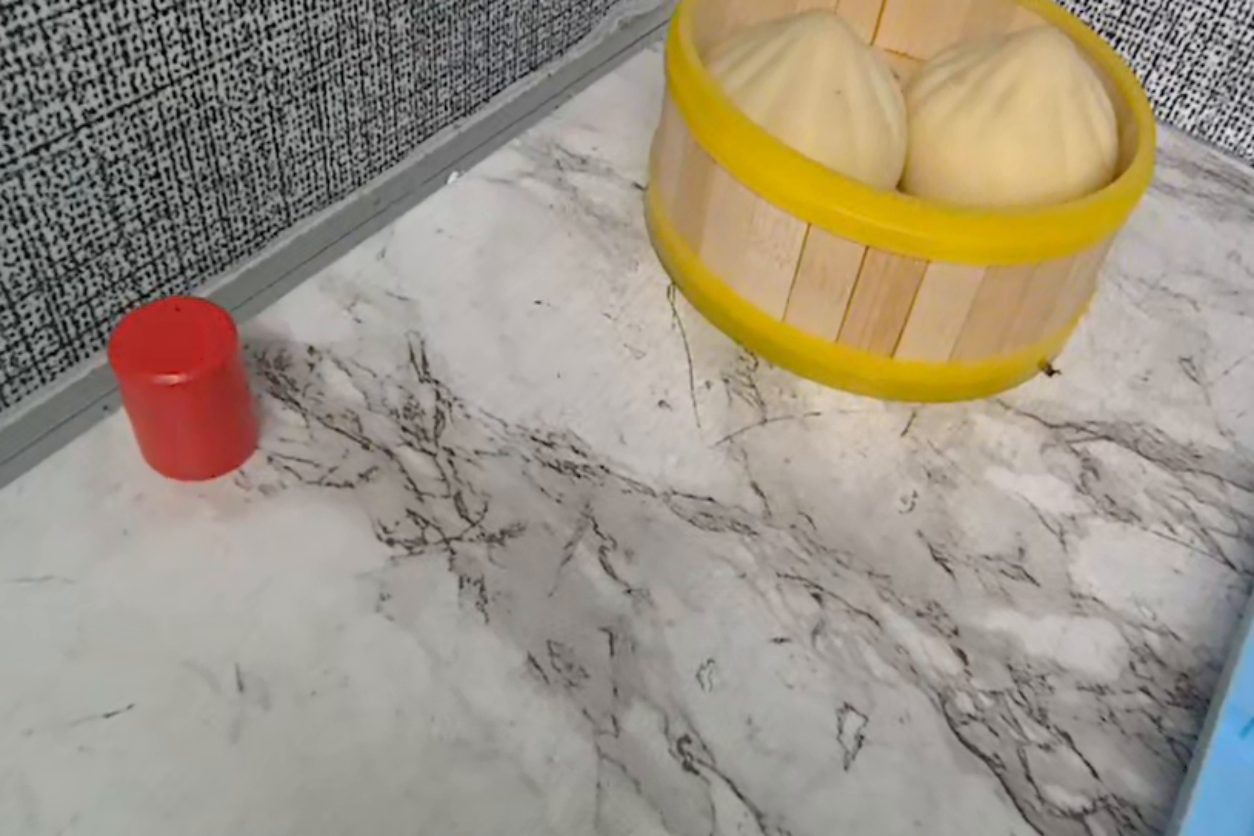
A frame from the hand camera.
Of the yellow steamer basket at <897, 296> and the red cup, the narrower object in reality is the red cup.
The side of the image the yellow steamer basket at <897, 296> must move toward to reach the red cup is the left.
